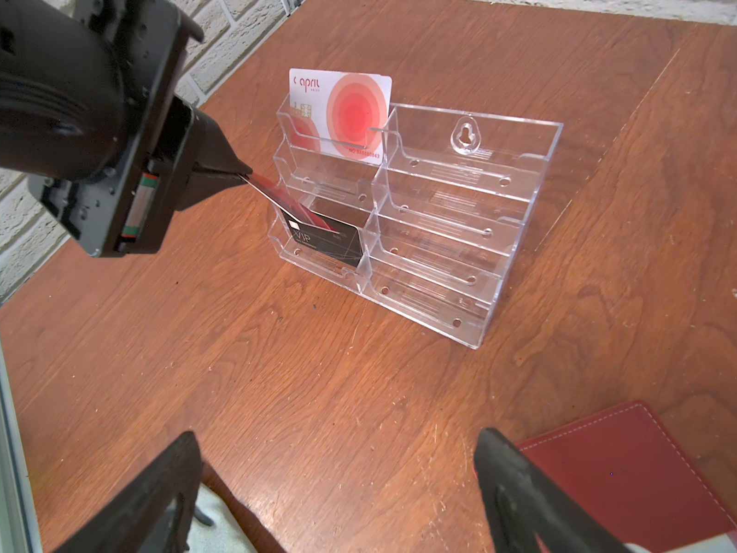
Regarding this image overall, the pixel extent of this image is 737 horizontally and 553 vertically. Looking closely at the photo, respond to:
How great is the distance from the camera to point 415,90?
1.203ft

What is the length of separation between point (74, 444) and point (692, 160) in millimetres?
584

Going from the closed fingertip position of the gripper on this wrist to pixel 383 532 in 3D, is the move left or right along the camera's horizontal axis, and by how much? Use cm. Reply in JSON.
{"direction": "right", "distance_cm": 2.0}

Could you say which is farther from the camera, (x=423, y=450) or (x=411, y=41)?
(x=411, y=41)

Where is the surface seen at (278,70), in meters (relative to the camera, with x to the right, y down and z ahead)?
(-0.139, -0.297, 0.459)

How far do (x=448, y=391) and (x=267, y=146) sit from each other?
34.3 centimetres

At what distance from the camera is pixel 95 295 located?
1.178 feet

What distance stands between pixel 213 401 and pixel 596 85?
445mm

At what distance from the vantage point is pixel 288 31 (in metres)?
0.501

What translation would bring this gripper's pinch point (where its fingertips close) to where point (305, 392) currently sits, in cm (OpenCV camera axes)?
(-4.1, 4.0, 15.6)

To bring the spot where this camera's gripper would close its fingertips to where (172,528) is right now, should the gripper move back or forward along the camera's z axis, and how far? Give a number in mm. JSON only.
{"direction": "back", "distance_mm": 20}

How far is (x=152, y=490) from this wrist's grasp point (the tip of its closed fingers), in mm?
47

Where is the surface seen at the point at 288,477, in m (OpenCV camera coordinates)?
(-0.060, 0.140, 0.228)

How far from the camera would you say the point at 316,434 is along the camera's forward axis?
0.236 metres

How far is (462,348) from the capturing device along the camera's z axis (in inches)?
9.41

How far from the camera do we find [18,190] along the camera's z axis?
41.4 cm

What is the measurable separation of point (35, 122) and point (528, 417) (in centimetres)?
27.7

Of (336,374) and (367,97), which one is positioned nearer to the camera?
(367,97)

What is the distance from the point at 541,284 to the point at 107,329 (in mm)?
442

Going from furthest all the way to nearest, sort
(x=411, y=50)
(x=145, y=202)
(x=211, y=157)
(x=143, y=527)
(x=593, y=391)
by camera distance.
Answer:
(x=411, y=50)
(x=593, y=391)
(x=211, y=157)
(x=145, y=202)
(x=143, y=527)

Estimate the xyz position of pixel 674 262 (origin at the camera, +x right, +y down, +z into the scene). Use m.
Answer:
(0.206, -0.009, 0.234)

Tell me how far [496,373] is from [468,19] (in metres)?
0.404

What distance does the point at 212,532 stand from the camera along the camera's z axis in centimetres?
20.6

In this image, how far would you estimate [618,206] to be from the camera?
258mm

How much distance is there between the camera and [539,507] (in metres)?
0.074

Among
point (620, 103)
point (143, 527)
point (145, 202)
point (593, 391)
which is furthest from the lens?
point (620, 103)

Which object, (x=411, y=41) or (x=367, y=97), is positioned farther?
(x=411, y=41)
